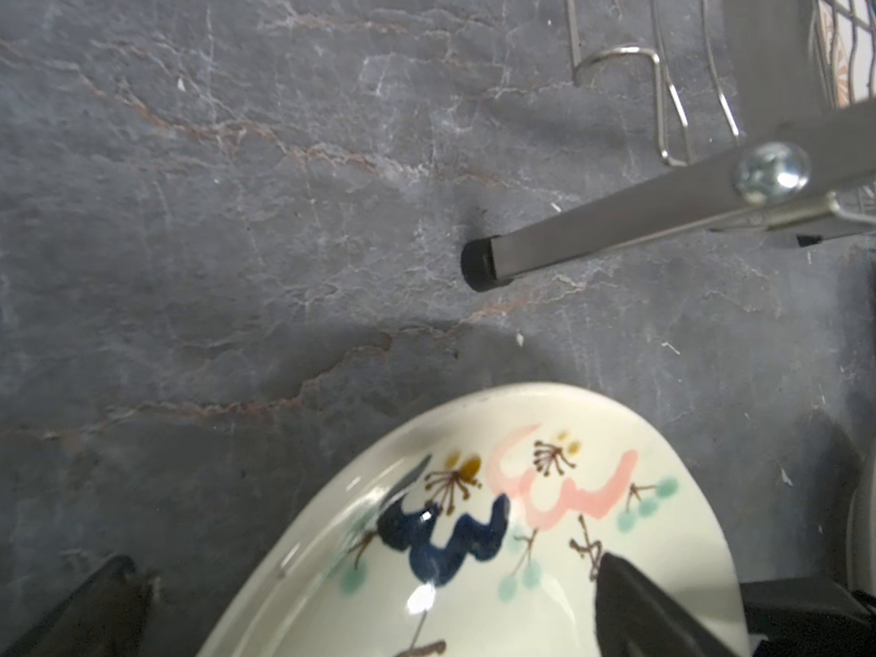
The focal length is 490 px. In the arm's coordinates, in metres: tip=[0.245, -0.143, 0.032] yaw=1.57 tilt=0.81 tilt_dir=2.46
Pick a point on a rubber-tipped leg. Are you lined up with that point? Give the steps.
Rubber-tipped leg: pixel (479, 268)
Where the gripper would land, going straight down: (330, 558)
Gap right in the picture ≈ 0.061 m
Gap up in the picture ≈ 0.067 m
Picture right, in the arm's axes = (cos(yaw), sin(yaw)) = (cos(1.57), sin(1.57)) = (0.001, 1.000)
Picture up, in the arm's axes = (-sin(yaw), cos(yaw)) = (-1.000, 0.001)
Move = gap right × picture right + gap up × picture up = 0.061 × (0.001, 1.000) + 0.067 × (-1.000, 0.001) = (-0.067, 0.061) m
Target = tip + move = (0.245, -0.143) + (-0.067, 0.061) = (0.178, -0.082) m
Distance to move = √((-0.067)² + 0.061²) = 0.091 m
Lined up (within 0.02 m)? 0.091 ≥ 0.02, so no
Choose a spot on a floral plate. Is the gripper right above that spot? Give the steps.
Floral plate: pixel (411, 615)
Where the gripper would land, going straight down: (330, 558)
Gap right in the picture ≈ 0.024 m
Gap up in the picture ≈ -0.018 m
Picture right, in the arm's axes = (cos(yaw), sin(yaw)) = (cos(1.57), sin(1.57)) = (0.001, 1.000)
Picture up, in the arm's axes = (-sin(yaw), cos(yaw)) = (-1.000, 0.001)
Move = gap right × picture right + gap up × picture up = 0.024 × (0.001, 1.000) + (-0.018) × (-1.000, 0.001) = (0.018, 0.024) m
Target = tip + move = (0.245, -0.143) + (0.018, 0.024) = (0.263, -0.119) m
Distance to move = √(0.018² + 0.024²) = 0.030 m
Lined up (within 0.02 m)? 0.030 ≥ 0.02, so no
